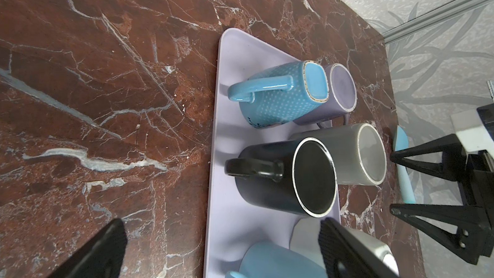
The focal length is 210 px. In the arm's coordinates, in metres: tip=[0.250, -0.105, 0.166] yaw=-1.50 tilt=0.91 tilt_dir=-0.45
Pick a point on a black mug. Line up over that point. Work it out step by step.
Black mug: pixel (284, 173)
Spot straight below the gripper: (138, 201)
Gap right in the image ≈ 0.120 m
Gap up in the image ≈ 0.027 m
Image right, in the arm's axes = (cos(yaw), sin(yaw)) = (cos(-1.50), sin(-1.50)) = (0.071, -0.997)
Image up, in the arm's axes = (-sin(yaw), cos(yaw)) = (0.997, 0.071)
Move = gap right × image right + gap up × image up = 0.120 × (0.071, -0.997) + 0.027 × (0.997, 0.071) = (0.035, -0.118) m
Goal = tip + move = (0.250, -0.105) + (0.035, -0.118) = (0.285, -0.223) m
Length of the move = √(0.035² + (-0.118)²) = 0.123 m
Lined up already (within 0.02 m)? 0.123 ≥ 0.02, so no
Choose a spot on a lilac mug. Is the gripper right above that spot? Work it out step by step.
Lilac mug: pixel (341, 104)
Spot straight below the gripper: (138, 201)
Gap right in the image ≈ 0.257 m
Gap up in the image ≈ 0.120 m
Image right, in the arm's axes = (cos(yaw), sin(yaw)) = (cos(-1.50), sin(-1.50)) = (0.071, -0.997)
Image up, in the arm's axes = (-sin(yaw), cos(yaw)) = (0.997, 0.071)
Move = gap right × image right + gap up × image up = 0.257 × (0.071, -0.997) + 0.120 × (0.997, 0.071) = (0.138, -0.248) m
Goal = tip + move = (0.250, -0.105) + (0.138, -0.248) = (0.388, -0.353) m
Length of the move = √(0.138² + (-0.248)²) = 0.284 m
Lined up (within 0.02 m)? 0.284 ≥ 0.02, so no
